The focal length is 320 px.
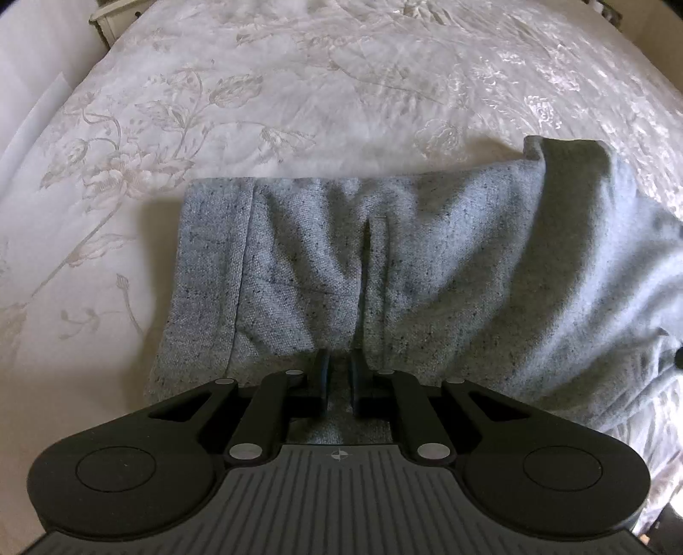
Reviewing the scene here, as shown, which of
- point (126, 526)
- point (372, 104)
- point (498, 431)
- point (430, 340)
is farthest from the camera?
point (372, 104)

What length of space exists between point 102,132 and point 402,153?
0.878 feet

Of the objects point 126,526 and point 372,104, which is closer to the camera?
point 126,526

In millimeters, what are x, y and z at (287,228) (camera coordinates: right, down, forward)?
(-24, -33, 159)

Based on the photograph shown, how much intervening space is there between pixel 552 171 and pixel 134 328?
29.9 cm

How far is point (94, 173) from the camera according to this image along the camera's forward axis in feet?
0.631

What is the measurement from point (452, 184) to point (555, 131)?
0.205 metres

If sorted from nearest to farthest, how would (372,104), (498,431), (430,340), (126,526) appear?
(126,526)
(498,431)
(430,340)
(372,104)

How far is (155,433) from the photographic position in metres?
0.061

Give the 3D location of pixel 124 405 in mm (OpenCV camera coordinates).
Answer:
(-114, 61, 139)

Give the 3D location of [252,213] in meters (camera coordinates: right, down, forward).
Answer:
(-0.043, -0.042, 0.160)

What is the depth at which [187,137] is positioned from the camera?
0.676ft

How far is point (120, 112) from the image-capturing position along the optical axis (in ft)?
0.721

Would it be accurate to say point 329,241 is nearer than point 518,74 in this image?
Yes

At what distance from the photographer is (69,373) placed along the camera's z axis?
0.139 metres

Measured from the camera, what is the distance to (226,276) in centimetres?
15.2

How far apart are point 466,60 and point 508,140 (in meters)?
0.137

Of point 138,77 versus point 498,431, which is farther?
point 138,77

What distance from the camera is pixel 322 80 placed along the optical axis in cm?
23.4

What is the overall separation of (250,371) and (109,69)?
42.6 cm

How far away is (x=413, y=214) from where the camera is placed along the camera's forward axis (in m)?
0.164

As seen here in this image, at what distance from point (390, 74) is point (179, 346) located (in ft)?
0.918

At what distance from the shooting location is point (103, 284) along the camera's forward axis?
16.1cm
